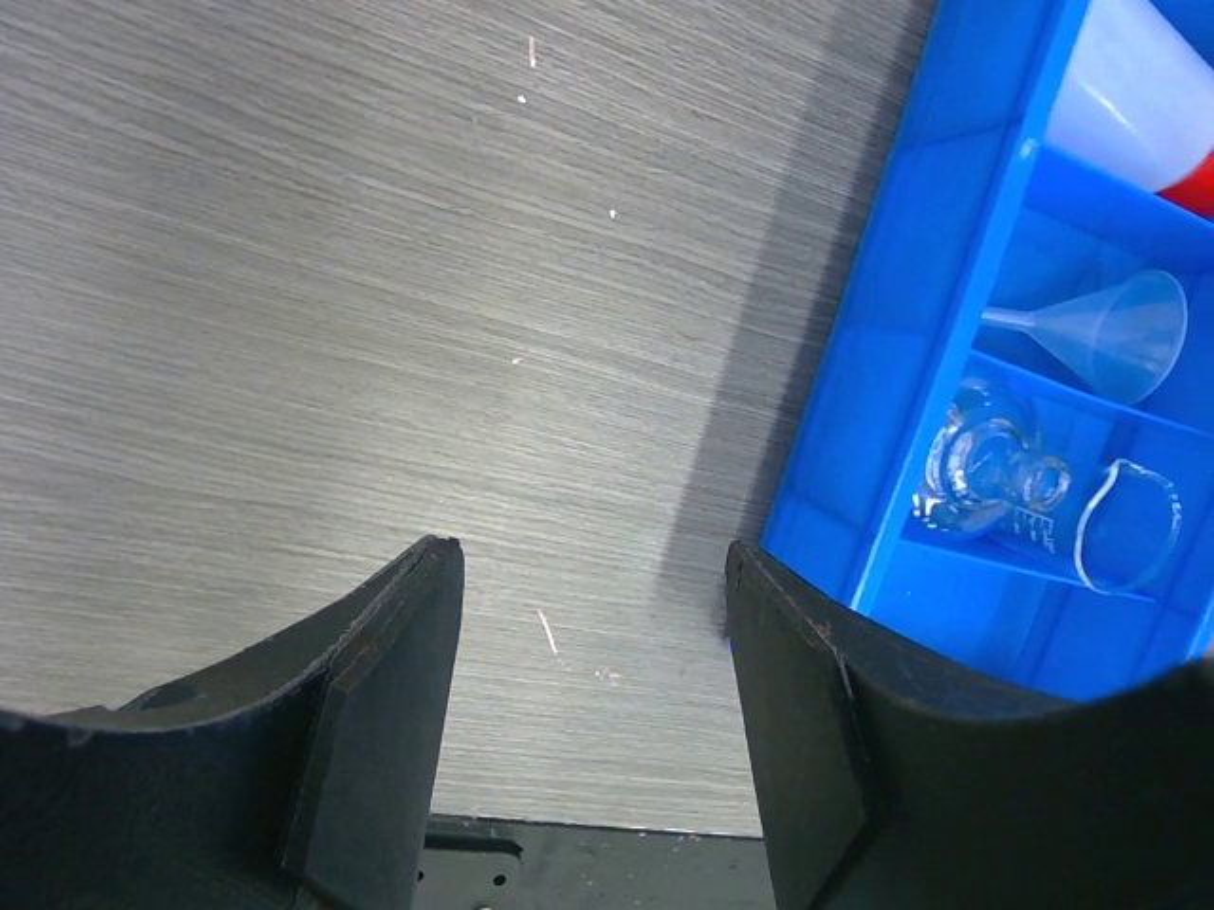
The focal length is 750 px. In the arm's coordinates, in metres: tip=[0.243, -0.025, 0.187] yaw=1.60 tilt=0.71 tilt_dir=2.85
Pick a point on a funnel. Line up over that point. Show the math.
Funnel: at (1120, 336)
Going straight down, the gripper lands at: (485, 419)
Offset right in the picture ~ 0.283 m
Offset up in the picture ~ 0.035 m
Picture right, in the arm's axes = (cos(yaw), sin(yaw)) = (cos(1.60), sin(1.60)) = (-0.029, 1.000)
Picture up, in the arm's axes = (-sin(yaw), cos(yaw)) = (-1.000, -0.029)
Move = offset right * picture right + offset up * picture up = 0.283 * (-0.029, 1.000) + 0.035 * (-1.000, -0.029) = (-0.043, 0.282) m
Target = tip + move = (0.243, -0.025) + (-0.043, 0.282) = (0.200, 0.257) m
Length of the move = sqrt((-0.043)**2 + 0.282**2) = 0.285 m
Lined up already (within 0.02 m)? 0.285 >= 0.02, so no
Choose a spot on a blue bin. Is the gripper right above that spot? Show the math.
Blue bin: at (983, 217)
Going straight down, the gripper lands at: (485, 419)
Offset right in the picture ~ 0.166 m
Offset up in the picture ~ 0.079 m
Picture right, in the arm's axes = (cos(yaw), sin(yaw)) = (cos(1.60), sin(1.60)) = (-0.029, 1.000)
Picture up, in the arm's axes = (-sin(yaw), cos(yaw)) = (-1.000, -0.029)
Move = offset right * picture right + offset up * picture up = 0.166 * (-0.029, 1.000) + 0.079 * (-1.000, -0.029) = (-0.084, 0.164) m
Target = tip + move = (0.243, -0.025) + (-0.084, 0.164) = (0.159, 0.139) m
Length of the move = sqrt((-0.084)**2 + 0.164**2) = 0.184 m
Lined up (within 0.02 m)? 0.184 >= 0.02, so no
